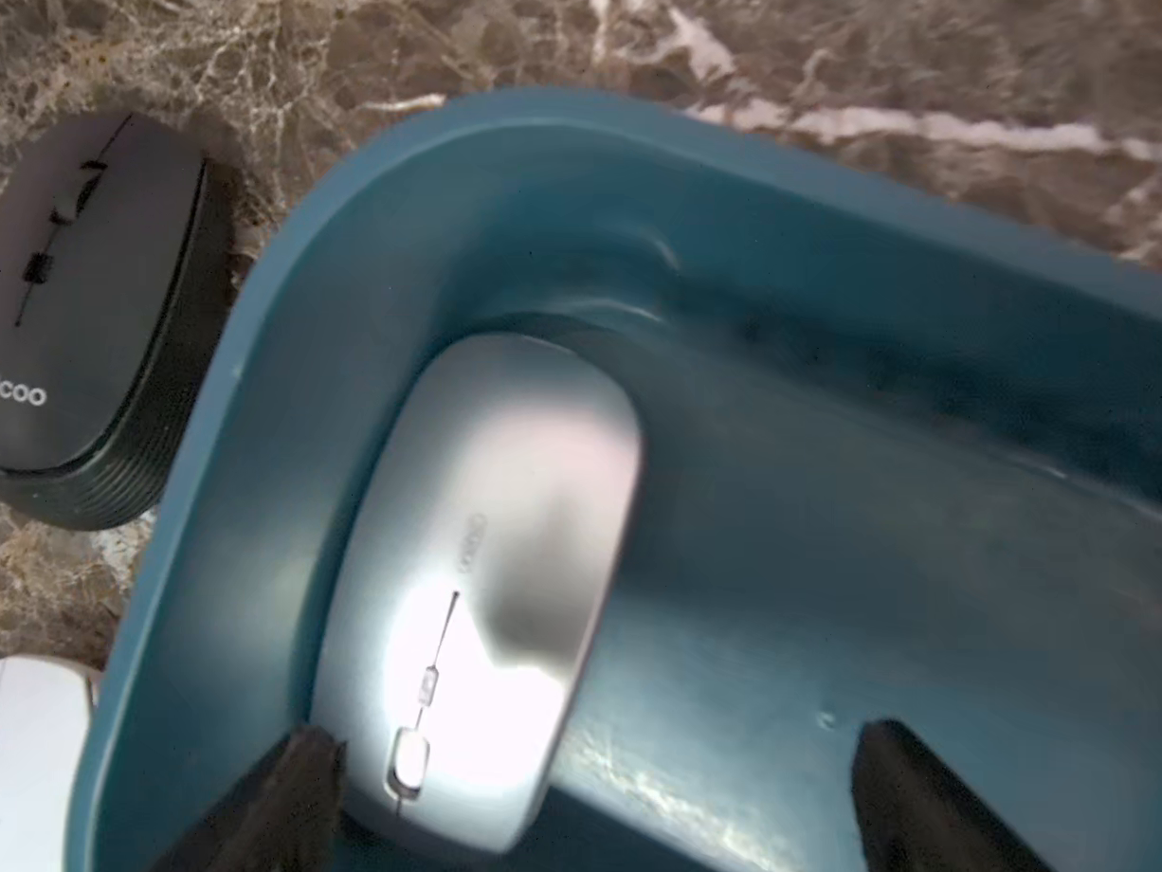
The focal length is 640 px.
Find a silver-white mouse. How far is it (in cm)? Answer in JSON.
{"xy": [489, 527], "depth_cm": 13.3}
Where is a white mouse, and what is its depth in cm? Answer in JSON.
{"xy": [9, 724], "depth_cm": 15.5}
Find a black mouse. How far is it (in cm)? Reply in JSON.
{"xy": [91, 306], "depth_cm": 14.8}
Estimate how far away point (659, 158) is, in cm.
9.1
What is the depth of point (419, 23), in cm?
16.7
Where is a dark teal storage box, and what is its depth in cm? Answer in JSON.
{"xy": [1044, 507], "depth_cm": 13.9}
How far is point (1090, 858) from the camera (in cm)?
13.5
